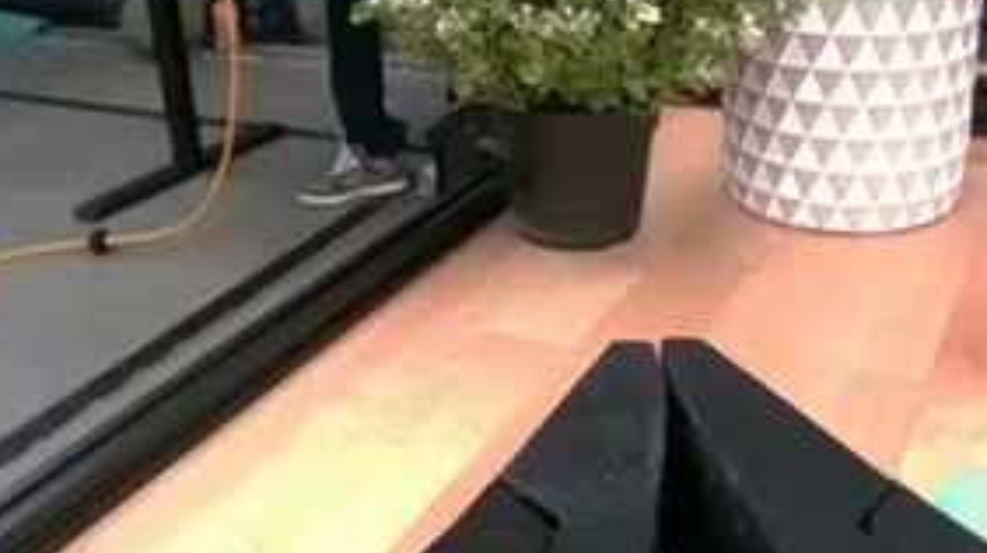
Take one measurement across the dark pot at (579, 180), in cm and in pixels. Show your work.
Physical span ~ 6.5 cm
Edge pixels: (511, 178), (644, 181)
Span in pixels = sqrt((644 - 511)**2 + (181 - 178)**2) = 133 px
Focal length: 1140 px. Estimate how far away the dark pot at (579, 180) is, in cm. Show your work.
Distance from the camera = focal length * physical span / span in pixels = 1140 * 6.5 / 133 = 55.7 cm
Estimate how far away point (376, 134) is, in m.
2.880
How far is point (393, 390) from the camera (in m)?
0.451
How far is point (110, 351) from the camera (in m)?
2.205
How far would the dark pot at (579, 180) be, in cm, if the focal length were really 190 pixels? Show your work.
Distance from the camera = focal length * physical span / span in pixels = 190 * 6.5 / 133 = 9.3 cm
